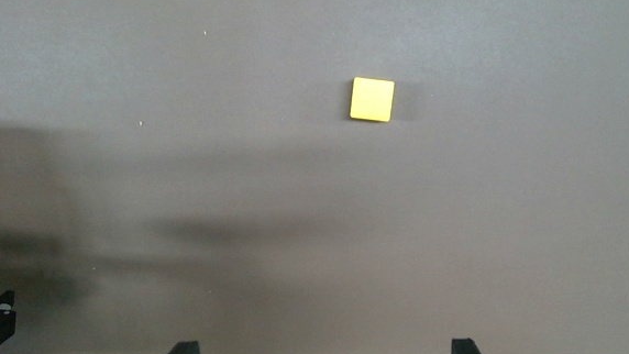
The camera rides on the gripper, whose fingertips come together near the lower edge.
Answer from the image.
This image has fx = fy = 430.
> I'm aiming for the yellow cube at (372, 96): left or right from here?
right
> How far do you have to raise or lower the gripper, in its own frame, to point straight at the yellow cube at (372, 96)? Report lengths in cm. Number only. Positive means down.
-13.6
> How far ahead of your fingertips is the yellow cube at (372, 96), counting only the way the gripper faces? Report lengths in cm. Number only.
38.9
